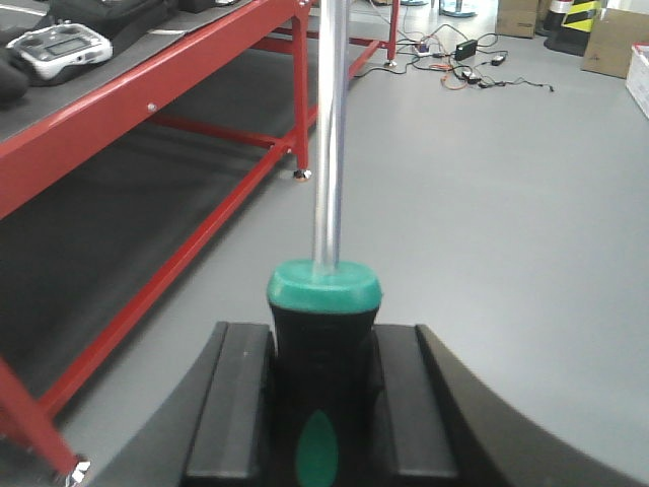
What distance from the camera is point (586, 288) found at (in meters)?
1.655

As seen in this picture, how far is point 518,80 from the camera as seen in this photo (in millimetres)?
3015

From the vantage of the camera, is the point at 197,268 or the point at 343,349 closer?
the point at 343,349

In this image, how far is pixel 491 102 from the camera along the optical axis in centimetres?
277.0

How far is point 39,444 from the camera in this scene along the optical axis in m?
1.019

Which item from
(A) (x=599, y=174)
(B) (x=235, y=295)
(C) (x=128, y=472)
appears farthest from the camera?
(A) (x=599, y=174)

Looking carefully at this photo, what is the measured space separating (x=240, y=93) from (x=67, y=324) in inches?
68.27

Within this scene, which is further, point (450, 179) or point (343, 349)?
point (450, 179)

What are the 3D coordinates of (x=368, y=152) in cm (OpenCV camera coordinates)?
(20.7, -34.1, 233.3)

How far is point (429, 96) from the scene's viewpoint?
2833mm

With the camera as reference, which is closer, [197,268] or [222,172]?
[197,268]

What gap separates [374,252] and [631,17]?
96.36 inches

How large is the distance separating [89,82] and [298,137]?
109.8 centimetres

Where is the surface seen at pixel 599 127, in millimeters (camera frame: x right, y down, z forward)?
(1391, -497, 2554)

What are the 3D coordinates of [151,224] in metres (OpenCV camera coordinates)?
(-0.647, -0.004, 1.887)

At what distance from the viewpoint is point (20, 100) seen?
0.935 meters

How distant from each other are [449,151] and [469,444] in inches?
93.52

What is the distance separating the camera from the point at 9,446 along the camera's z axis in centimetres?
120.0

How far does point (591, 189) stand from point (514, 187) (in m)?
0.316

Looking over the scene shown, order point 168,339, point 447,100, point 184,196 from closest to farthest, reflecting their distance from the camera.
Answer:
point 168,339
point 184,196
point 447,100

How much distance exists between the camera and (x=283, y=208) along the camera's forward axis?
78.01 inches

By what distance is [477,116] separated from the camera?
2645mm

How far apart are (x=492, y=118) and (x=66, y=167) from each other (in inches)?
87.50
